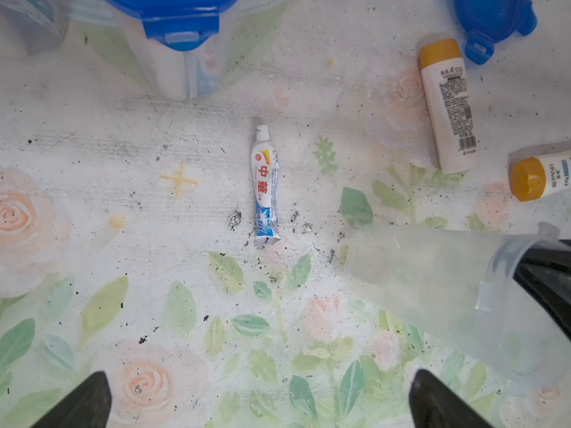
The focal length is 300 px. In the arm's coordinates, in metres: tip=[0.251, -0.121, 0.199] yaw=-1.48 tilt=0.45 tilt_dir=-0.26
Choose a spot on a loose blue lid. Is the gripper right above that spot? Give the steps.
Loose blue lid: at (486, 2)
Where the gripper would land: (230, 266)
Offset right in the image: about 0.269 m
Offset up in the image: about 0.248 m
Image right, in the arm's axes = (cos(yaw), sin(yaw)) = (cos(-1.48), sin(-1.48)) = (0.091, -0.996)
Image up, in the arm's axes = (-sin(yaw), cos(yaw)) = (0.996, 0.091)
Move = offset right * image right + offset up * image up = 0.269 * (0.091, -0.996) + 0.248 * (0.996, 0.091) = (0.271, -0.245) m
Goal = tip + move = (0.251, -0.121) + (0.271, -0.245) = (0.522, -0.366) m
Length of the move = sqrt(0.271^2 + (-0.245)^2) = 0.365 m
Lined up (within 0.02 m)? 0.365 >= 0.02, so no
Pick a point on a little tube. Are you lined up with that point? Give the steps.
Little tube: at (265, 185)
Where the gripper would land: (230, 266)
Offset right in the image: about 0.031 m
Offset up in the image: about 0.069 m
Image right, in the arm's axes = (cos(yaw), sin(yaw)) = (cos(-1.48), sin(-1.48)) = (0.091, -0.996)
Image up, in the arm's axes = (-sin(yaw), cos(yaw)) = (0.996, 0.091)
Move = offset right * image right + offset up * image up = 0.031 * (0.091, -0.996) + 0.069 * (0.996, 0.091) = (0.072, -0.025) m
Goal = tip + move = (0.251, -0.121) + (0.072, -0.025) = (0.323, -0.146) m
Length of the move = sqrt(0.072^2 + (-0.025)^2) = 0.076 m
Lined up (within 0.02 m)? 0.076 >= 0.02, so no
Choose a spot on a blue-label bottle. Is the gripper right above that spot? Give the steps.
Blue-label bottle: at (565, 170)
Where the gripper would land: (230, 266)
Offset right in the image: about 0.353 m
Offset up in the image: about 0.083 m
Image right, in the arm's axes = (cos(yaw), sin(yaw)) = (cos(-1.48), sin(-1.48)) = (0.091, -0.996)
Image up, in the arm's axes = (-sin(yaw), cos(yaw)) = (0.996, 0.091)
Move = offset right * image right + offset up * image up = 0.353 * (0.091, -0.996) + 0.083 * (0.996, 0.091) = (0.115, -0.344) m
Goal = tip + move = (0.251, -0.121) + (0.115, -0.344) = (0.366, -0.465) m
Length of the move = sqrt(0.115^2 + (-0.344)^2) = 0.363 m
Lined up (within 0.02 m)? 0.363 >= 0.02, so no
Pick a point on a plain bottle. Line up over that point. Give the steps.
Plain bottle: at (447, 105)
Where the gripper would land: (230, 266)
Offset right in the image: about 0.210 m
Offset up in the image: about 0.141 m
Image right, in the arm's axes = (cos(yaw), sin(yaw)) = (cos(-1.48), sin(-1.48)) = (0.091, -0.996)
Image up, in the arm's axes = (-sin(yaw), cos(yaw)) = (0.996, 0.091)
Move = offset right * image right + offset up * image up = 0.210 * (0.091, -0.996) + 0.141 * (0.996, 0.091) = (0.160, -0.196) m
Goal = tip + move = (0.251, -0.121) + (0.160, -0.196) = (0.411, -0.317) m
Length of the move = sqrt(0.160^2 + (-0.196)^2) = 0.253 m
Lined up before the move (within 0.02 m)? 0.253 >= 0.02, so no
